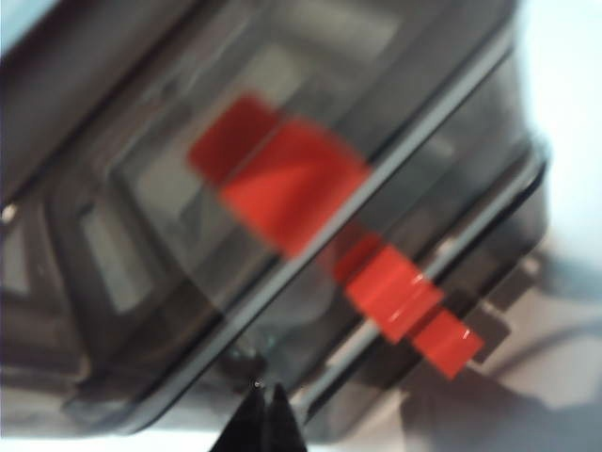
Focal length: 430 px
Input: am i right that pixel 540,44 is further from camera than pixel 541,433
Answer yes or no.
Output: yes
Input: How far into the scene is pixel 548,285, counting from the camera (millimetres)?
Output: 146 millimetres
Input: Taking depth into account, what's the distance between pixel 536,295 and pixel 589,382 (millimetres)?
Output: 31 millimetres
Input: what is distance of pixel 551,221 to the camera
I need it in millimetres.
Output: 156 millimetres
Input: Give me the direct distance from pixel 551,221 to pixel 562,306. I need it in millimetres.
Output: 32 millimetres
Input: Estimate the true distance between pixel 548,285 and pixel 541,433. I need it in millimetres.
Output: 47 millimetres
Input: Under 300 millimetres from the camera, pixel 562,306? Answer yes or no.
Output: yes
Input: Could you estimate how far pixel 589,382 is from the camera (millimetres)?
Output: 127 millimetres
